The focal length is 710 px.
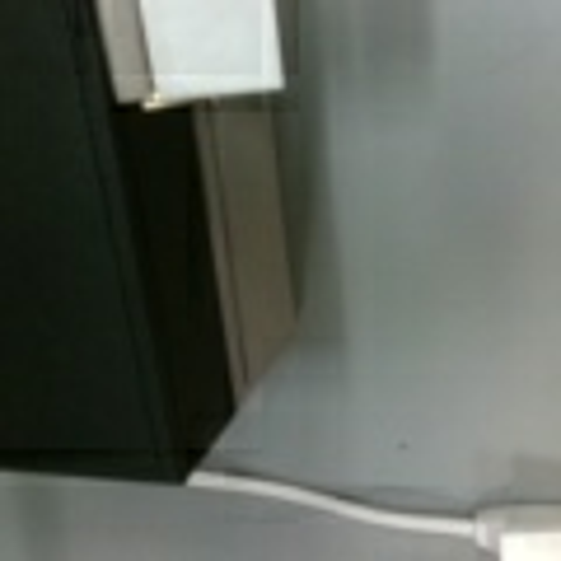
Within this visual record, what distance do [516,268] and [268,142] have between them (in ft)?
0.349

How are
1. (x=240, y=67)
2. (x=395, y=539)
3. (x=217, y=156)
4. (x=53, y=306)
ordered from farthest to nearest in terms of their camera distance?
(x=395, y=539), (x=217, y=156), (x=53, y=306), (x=240, y=67)

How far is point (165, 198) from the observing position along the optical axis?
0.199 metres

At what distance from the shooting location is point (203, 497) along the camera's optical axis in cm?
35.4

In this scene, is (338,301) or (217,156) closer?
(217,156)

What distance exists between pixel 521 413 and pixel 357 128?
13.3 cm

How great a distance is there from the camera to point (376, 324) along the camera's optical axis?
0.297 metres

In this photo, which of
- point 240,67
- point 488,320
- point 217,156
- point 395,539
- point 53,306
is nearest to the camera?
point 240,67

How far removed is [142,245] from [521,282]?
0.154 metres

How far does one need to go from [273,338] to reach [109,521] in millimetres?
166

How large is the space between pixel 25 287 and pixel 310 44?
14.0cm

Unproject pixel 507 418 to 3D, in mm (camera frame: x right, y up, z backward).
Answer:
(85, -48, -295)

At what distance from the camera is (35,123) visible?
0.176 metres

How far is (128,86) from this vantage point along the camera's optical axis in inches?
6.79

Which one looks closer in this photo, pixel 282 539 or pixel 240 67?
pixel 240 67

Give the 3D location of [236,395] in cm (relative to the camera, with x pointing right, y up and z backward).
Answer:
(-2.3, -3.1, -24.0)

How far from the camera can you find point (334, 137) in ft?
0.902

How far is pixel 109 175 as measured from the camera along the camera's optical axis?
178 millimetres

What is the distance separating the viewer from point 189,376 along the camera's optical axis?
0.210 meters

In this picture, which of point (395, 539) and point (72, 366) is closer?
point (72, 366)

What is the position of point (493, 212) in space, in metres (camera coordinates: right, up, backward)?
(0.072, 0.034, -0.268)

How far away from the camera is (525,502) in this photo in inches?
11.88
